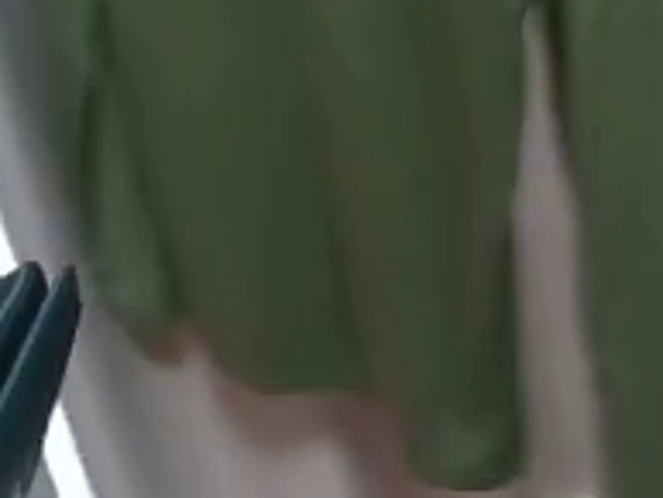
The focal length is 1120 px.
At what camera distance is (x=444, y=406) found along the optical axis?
73.1cm

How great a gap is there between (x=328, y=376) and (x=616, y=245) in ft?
0.953

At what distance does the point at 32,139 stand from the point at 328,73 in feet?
0.823

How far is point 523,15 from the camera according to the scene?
1.880 feet

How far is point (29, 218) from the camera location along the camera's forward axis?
0.828m

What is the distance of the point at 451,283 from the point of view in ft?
2.240

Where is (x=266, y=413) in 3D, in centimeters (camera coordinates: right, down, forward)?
(-5.7, 14.2, 97.1)

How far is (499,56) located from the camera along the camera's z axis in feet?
1.918

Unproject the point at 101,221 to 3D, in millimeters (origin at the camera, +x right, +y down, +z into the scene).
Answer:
(-171, -19, 856)

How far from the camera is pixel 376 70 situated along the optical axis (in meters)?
0.649

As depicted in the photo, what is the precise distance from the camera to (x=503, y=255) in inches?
25.69

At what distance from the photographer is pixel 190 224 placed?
80.5 cm

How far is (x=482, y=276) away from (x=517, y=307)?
0.042m

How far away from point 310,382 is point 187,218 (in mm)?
147

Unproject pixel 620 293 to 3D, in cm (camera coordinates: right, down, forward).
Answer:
(15.4, 2.4, 60.1)

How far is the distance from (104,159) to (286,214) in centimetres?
16.0

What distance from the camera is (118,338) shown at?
89.8 centimetres
